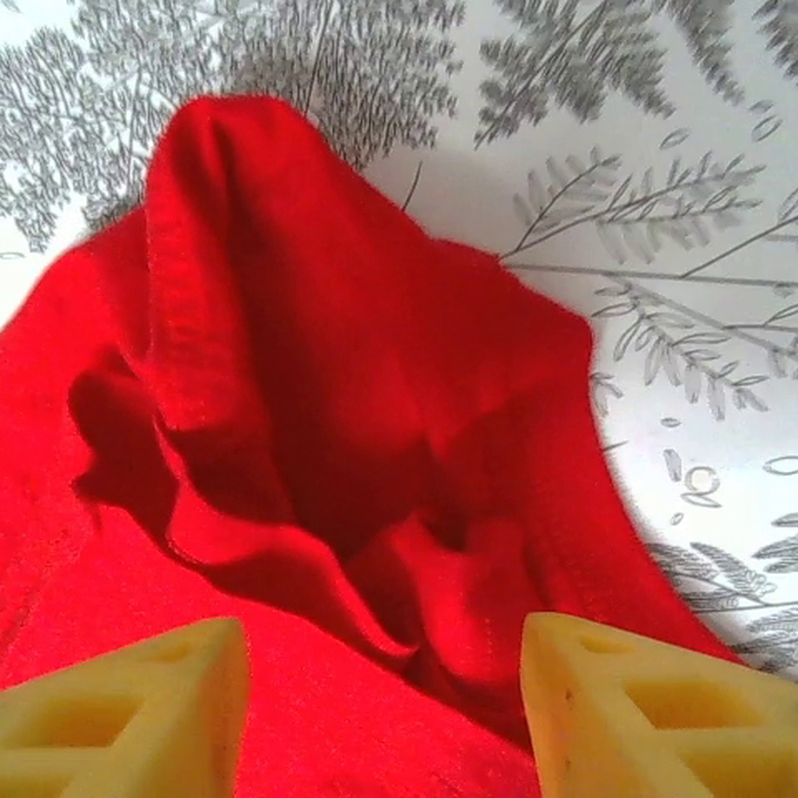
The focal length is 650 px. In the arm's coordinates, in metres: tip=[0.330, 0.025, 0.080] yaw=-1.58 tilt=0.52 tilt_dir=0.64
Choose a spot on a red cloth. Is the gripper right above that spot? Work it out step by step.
Red cloth: at (293, 414)
Going straight down, the gripper lands at: (437, 581)
Offset right in the picture ≈ -0.038 m
Offset up in the picture ≈ 0.031 m
Picture right, in the arm's axes = (cos(yaw), sin(yaw)) = (cos(-1.58), sin(-1.58)) = (-0.009, -1.000)
Picture up, in the arm's axes = (-sin(yaw), cos(yaw)) = (1.000, -0.009)
Move = offset right × picture right + offset up × picture up = -0.038 × (-0.009, -1.000) + 0.031 × (1.000, -0.009) = (0.031, 0.038) m
Target = tip + move = (0.330, 0.025) + (0.031, 0.038) = (0.361, 0.063) m
Length of the move = √(0.031² + 0.038²) = 0.049 m
Lined up (within 0.02 m)? 0.049 ≥ 0.02, so no
